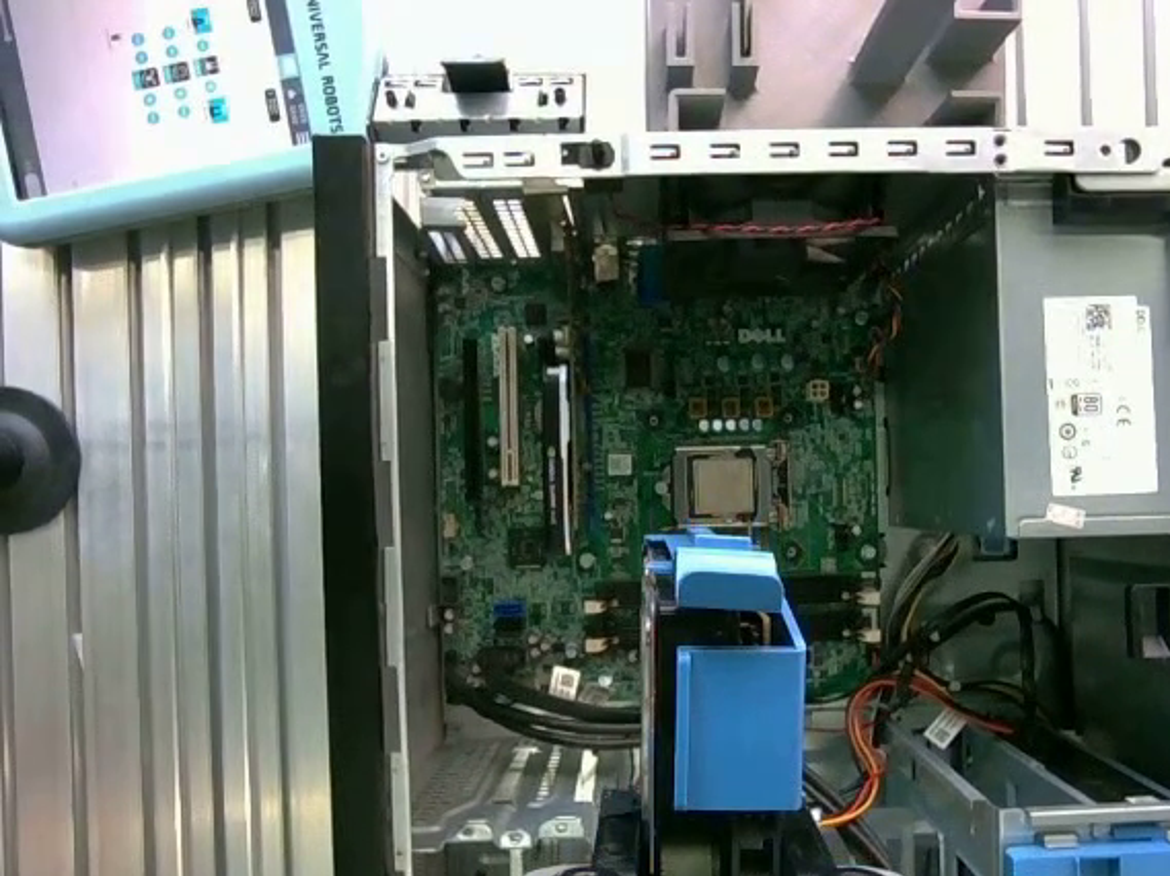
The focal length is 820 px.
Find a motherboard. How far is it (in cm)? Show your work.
Location: (609, 412)
Endpoints: (439, 483), (879, 473)
Size in pixels = √((879 - 439)² + (483 - 473)²) = 440 px
Actual size ≈ 24.4 cm
Depth = focal length × actual size / size in pixels = 820 × 24.4 / 440 = 45.5 cm
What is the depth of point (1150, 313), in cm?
31.7
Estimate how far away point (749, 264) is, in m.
0.346
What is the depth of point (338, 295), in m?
0.293
